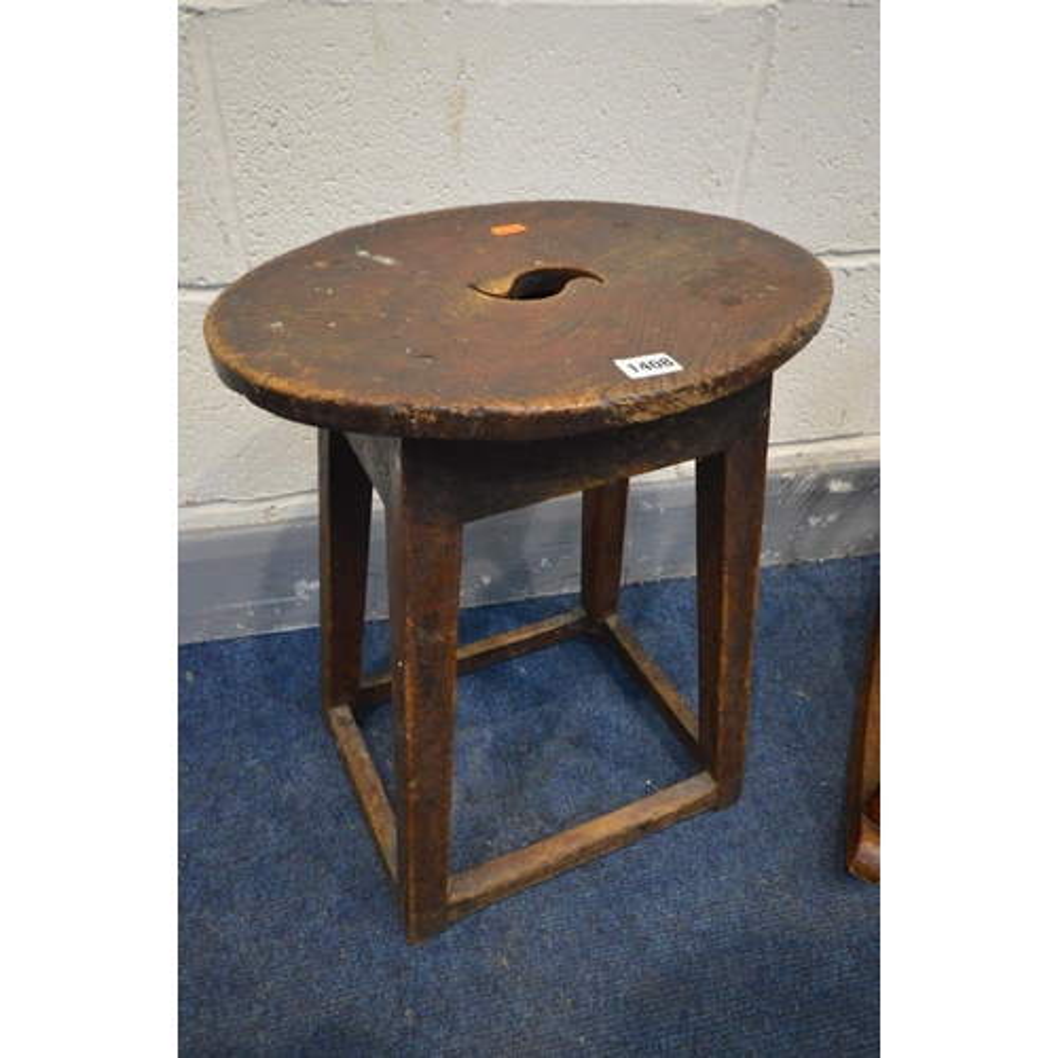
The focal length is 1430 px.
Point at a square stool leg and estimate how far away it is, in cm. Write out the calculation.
Location: (424, 695)
Opposite edges: (407, 466), (424, 936)
Apparent size = √((424 − 407)² + (936 − 466)²) = 470 px
Physical size ≈ 33.7 cm
Depth = focal length × physical size ÷ apparent size = 1430 × 33.7 ÷ 470 = 102.5 cm
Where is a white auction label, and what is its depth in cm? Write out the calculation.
Location: (648, 365)
Opposite edges: (618, 367), (680, 365)
Apparent size = √((680 − 618)² + (367 − 365)²) = 62 px
Physical size ≈ 3.9 cm
Depth = focal length × physical size ÷ apparent size = 1430 × 3.9 ÷ 62 = 90.0 cm
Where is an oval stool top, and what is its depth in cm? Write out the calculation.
Location: (515, 320)
Opposite edges: (210, 341), (828, 295)
Apparent size = √((828 − 210)² + (341 − 295)²) = 620 px
Physical size ≈ 42.4 cm
Depth = focal length × physical size ÷ apparent size = 1430 × 42.4 ÷ 620 = 97.8 cm
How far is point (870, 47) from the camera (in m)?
1.334
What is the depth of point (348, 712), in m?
1.351
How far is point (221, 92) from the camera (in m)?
1.213
